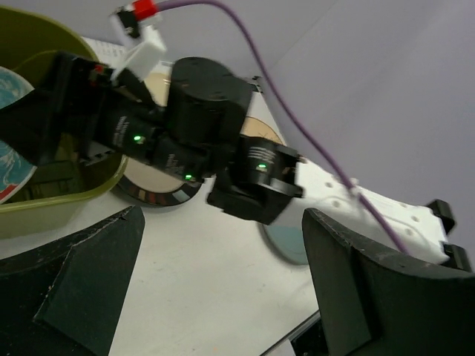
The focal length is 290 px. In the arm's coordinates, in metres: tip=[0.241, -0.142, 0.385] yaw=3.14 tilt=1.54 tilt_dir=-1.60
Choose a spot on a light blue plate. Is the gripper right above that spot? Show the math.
Light blue plate: pixel (17, 170)
Going straight down, the gripper lands at: (64, 325)
Error right in the picture ~ -0.120 m
Error up in the picture ~ 0.147 m
Picture right, in the arm's axes = (cos(yaw), sin(yaw)) = (cos(3.14), sin(3.14)) = (-1.000, 0.002)
Picture up, in the arm's axes = (-sin(yaw), cos(yaw)) = (-0.002, -1.000)
Move = error right * picture right + error up * picture up = -0.120 * (-1.000, 0.002) + 0.147 * (-0.002, -1.000) = (0.120, -0.147) m
New position = tip + move = (0.241, -0.142) + (0.120, -0.147) = (0.361, -0.289) m
Length of the move = sqrt(0.120**2 + (-0.147)**2) = 0.190 m
Lined up (within 0.02 m)? 0.190 >= 0.02, so no
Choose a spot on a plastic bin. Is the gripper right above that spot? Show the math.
Plastic bin: pixel (30, 37)
Going straight down, the gripper lands at: (64, 325)
Error right in the picture ~ -0.179 m
Error up in the picture ~ 0.321 m
Picture right, in the arm's axes = (cos(yaw), sin(yaw)) = (cos(3.14), sin(3.14)) = (-1.000, 0.002)
Picture up, in the arm's axes = (-sin(yaw), cos(yaw)) = (-0.002, -1.000)
Move = error right * picture right + error up * picture up = -0.179 * (-1.000, 0.002) + 0.321 * (-0.002, -1.000) = (0.178, -0.321) m
New position = tip + move = (0.241, -0.142) + (0.178, -0.321) = (0.419, -0.463) m
Length of the move = sqrt(0.178**2 + (-0.321)**2) = 0.367 m
Lined up (within 0.02 m)? 0.367 >= 0.02, so no
